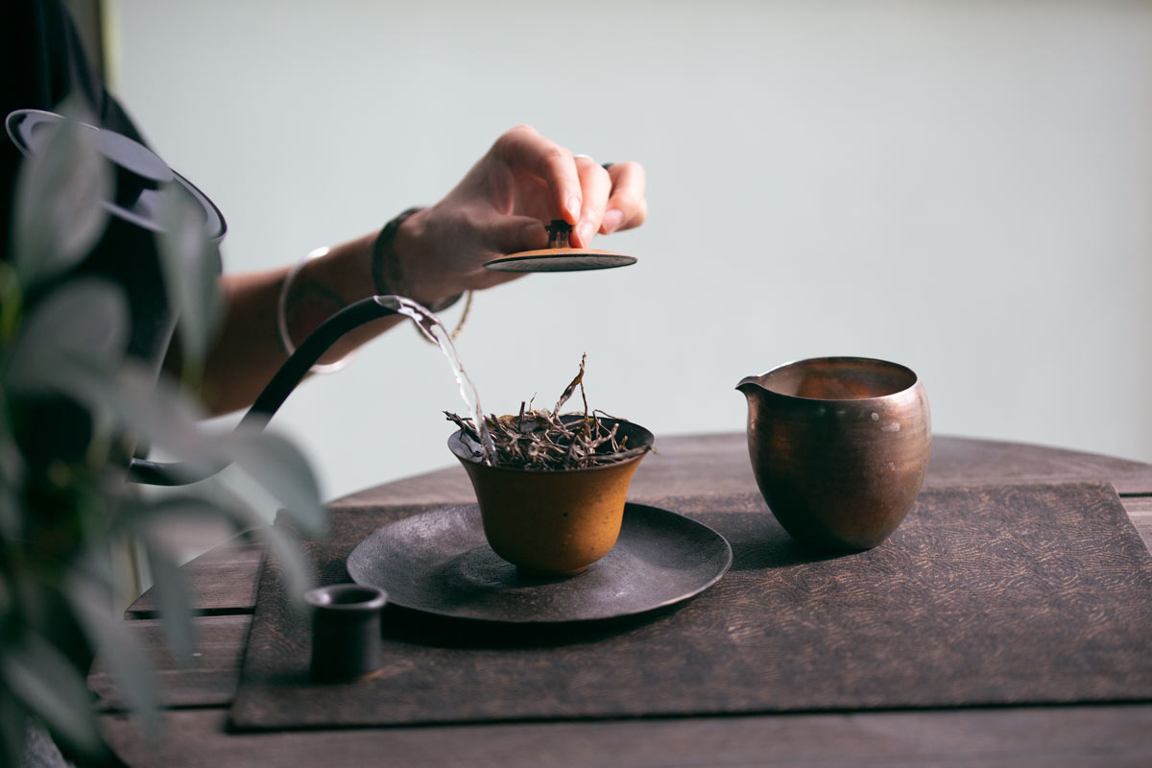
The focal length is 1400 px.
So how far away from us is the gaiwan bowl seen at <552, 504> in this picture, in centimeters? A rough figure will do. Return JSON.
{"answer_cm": 66}
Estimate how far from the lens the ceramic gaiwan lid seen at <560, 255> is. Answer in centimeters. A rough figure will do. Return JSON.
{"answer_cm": 71}
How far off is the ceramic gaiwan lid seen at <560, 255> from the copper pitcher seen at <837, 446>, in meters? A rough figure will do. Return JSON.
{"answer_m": 0.17}
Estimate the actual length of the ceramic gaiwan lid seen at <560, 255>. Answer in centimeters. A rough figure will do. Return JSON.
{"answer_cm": 8}
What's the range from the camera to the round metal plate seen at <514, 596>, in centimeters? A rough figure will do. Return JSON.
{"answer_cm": 67}
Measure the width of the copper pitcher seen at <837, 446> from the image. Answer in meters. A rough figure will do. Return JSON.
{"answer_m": 0.10}
